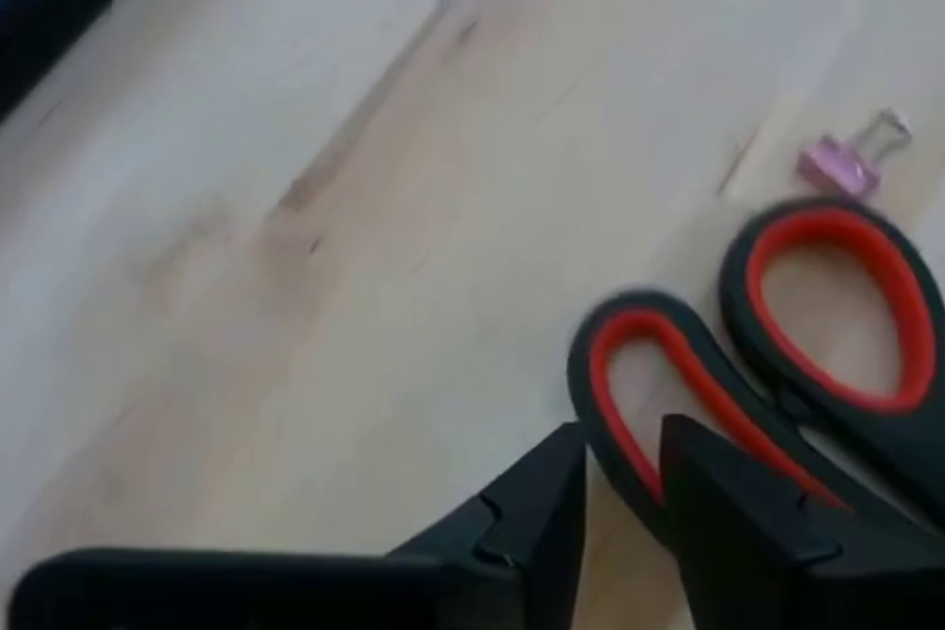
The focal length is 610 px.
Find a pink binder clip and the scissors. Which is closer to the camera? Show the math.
Pink binder clip: at (839, 164), depth: about 13.0 cm
Scissors: at (908, 431), depth: about 10.9 cm
Comparison: 10.9 < 13.0
Closer to the camera: scissors
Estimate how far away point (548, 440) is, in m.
0.092
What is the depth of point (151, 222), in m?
0.154
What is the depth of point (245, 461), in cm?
13.2
